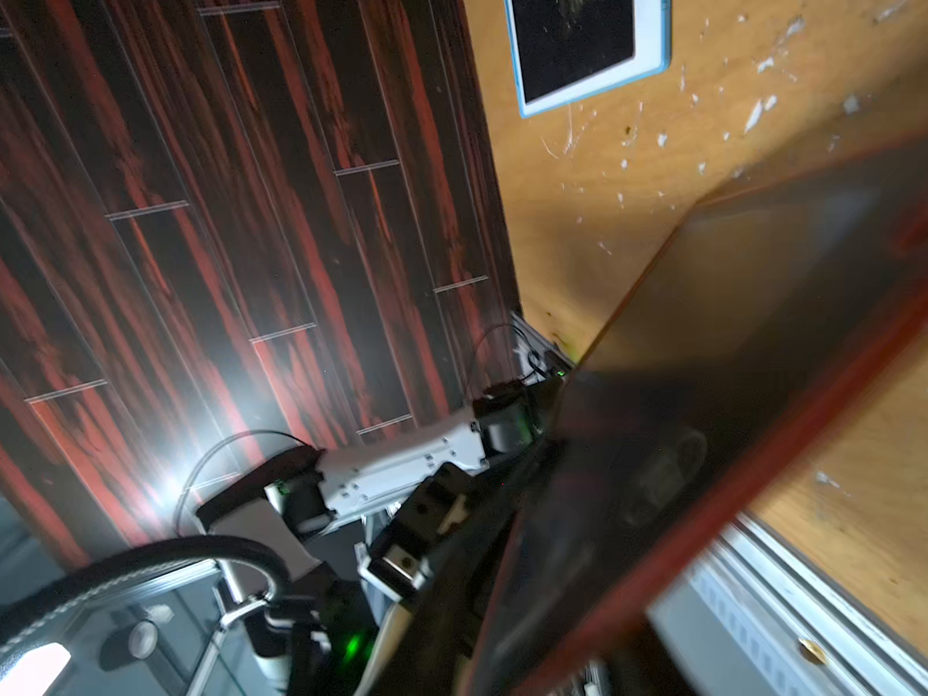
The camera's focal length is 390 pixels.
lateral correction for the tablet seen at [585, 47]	right
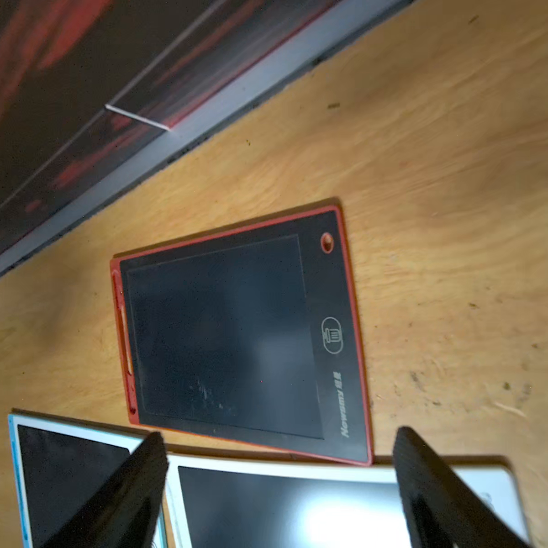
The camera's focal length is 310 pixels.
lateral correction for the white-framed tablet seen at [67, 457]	left
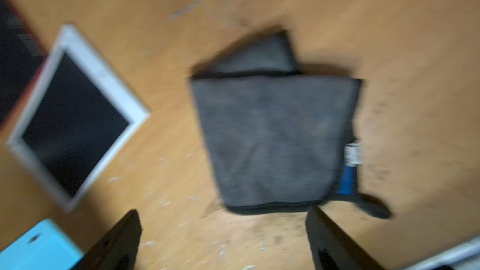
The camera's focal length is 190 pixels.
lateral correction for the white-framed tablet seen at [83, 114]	left
